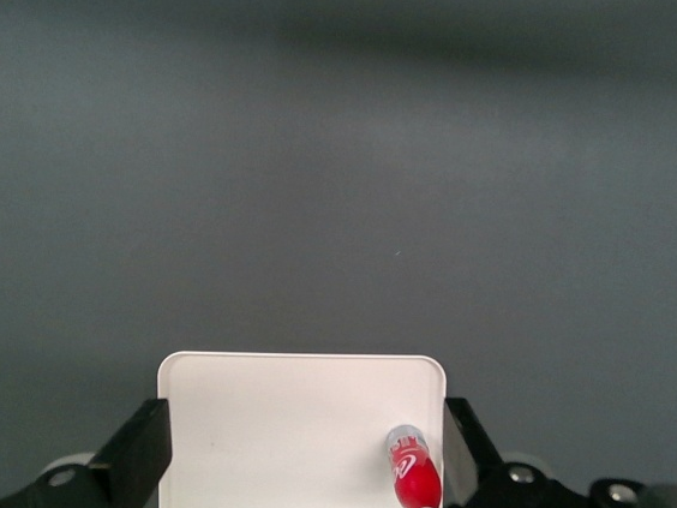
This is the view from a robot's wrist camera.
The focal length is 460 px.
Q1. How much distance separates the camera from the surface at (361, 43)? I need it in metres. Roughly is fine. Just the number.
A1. 0.59

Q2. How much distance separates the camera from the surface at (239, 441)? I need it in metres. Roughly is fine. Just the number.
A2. 0.61

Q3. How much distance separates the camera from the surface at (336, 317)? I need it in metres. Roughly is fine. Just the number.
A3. 0.61

